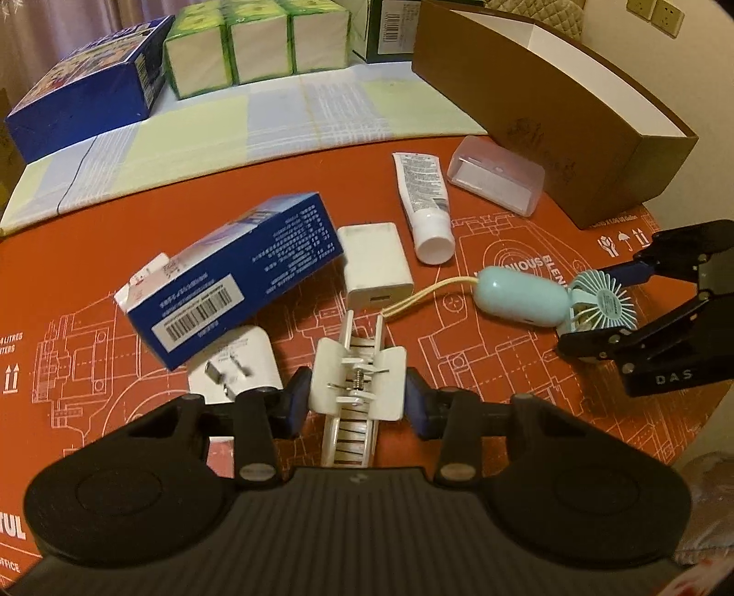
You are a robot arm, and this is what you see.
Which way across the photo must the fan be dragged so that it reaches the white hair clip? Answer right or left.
Left

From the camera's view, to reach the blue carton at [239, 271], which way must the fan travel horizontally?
Left

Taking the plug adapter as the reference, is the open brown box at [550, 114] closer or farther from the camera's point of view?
Farther

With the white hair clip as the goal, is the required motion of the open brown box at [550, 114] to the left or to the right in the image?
Left

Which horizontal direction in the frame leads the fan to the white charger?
Left

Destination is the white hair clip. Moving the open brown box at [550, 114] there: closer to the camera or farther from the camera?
Closer

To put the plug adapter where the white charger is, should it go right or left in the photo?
Right

